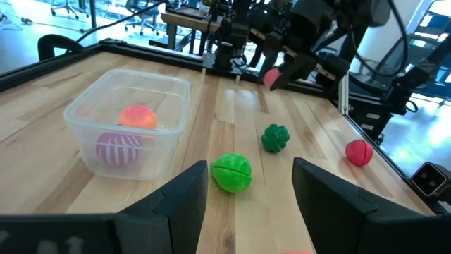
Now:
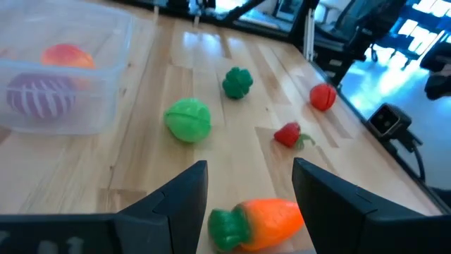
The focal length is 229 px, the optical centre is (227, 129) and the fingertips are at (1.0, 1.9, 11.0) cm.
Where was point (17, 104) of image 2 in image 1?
[103, 154]
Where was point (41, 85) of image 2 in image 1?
[120, 141]
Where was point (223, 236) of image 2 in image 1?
out of view
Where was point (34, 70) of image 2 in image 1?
[117, 130]
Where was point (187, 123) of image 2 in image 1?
[230, 175]
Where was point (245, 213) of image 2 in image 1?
out of view
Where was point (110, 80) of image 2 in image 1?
[173, 138]
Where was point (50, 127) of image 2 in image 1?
[121, 173]
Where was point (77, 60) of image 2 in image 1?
[145, 119]
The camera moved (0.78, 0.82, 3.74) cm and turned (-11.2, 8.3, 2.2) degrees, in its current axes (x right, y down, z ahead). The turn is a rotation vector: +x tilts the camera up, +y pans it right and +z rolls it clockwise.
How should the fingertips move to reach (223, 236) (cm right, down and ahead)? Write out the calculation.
In image 1: out of view, so can't triangulate
Estimated depth ≈ 17.3 cm
Right of the camera = (x − centre x) × depth ÷ focal length = (223 − 227) × 17.3 ÷ 229 = -0.3 cm
Down from the camera = (y − centre y) × depth ÷ focal length = (236 − 129) × 17.3 ÷ 229 = 8.1 cm
Offset = (right, down, depth) − fingertips = (-0.3, 8.1, 17.3) − (1.0, 1.9, 11.0) = (-1.3, 6.2, 6.3) cm
Would closing now pinch that exact spot? no
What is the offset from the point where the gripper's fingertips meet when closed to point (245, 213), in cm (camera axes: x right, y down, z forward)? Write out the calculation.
In image 1: out of view, so can't triangulate
Estimated depth ≈ 18.3 cm
Right of the camera = (x − centre x) × depth ÷ focal length = (245 − 227) × 18.3 ÷ 229 = 1.4 cm
Down from the camera = (y − centre y) × depth ÷ focal length = (213 − 129) × 18.3 ÷ 229 = 6.7 cm
Offset = (right, down, depth) − fingertips = (1.4, 6.7, 18.3) − (1.0, 1.9, 11.0) = (0.4, 4.8, 7.3) cm
Would closing now pinch that exact spot? no
